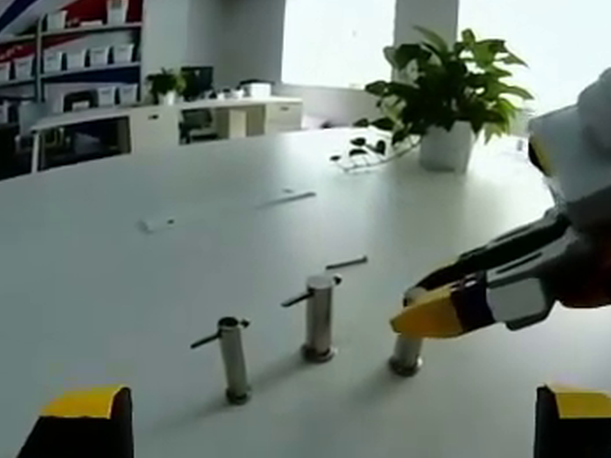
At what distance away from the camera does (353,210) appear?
1.876 feet

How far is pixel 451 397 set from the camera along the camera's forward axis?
0.228m

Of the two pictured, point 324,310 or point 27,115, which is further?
point 27,115

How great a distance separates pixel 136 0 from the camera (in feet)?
14.386

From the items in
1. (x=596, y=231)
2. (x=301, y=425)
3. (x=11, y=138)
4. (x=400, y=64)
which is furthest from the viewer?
(x=11, y=138)

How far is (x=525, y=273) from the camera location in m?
0.166

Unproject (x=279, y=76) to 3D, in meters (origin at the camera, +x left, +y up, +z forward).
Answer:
(0.346, 1.912, 4.408)

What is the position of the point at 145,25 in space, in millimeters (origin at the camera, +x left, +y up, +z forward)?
(2381, 2954, 4502)

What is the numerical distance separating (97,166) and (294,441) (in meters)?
0.888

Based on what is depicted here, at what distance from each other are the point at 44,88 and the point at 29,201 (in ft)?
16.000

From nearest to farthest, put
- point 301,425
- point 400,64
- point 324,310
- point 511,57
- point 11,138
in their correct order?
point 301,425
point 324,310
point 511,57
point 400,64
point 11,138

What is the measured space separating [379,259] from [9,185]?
2.879 ft

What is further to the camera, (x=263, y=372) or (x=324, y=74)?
(x=324, y=74)

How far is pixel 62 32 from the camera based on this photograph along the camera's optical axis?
3.764 metres

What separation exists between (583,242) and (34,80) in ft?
18.489

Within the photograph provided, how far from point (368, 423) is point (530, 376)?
140 mm

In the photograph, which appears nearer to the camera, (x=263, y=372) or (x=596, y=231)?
(x=596, y=231)

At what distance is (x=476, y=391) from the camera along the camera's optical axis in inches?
9.06

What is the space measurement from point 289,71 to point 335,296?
4.347 meters

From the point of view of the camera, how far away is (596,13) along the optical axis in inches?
56.68

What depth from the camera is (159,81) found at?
313.1cm

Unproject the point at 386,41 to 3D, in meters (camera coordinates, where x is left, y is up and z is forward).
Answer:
(-0.711, 1.688, 2.992)

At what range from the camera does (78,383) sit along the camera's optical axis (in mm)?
222
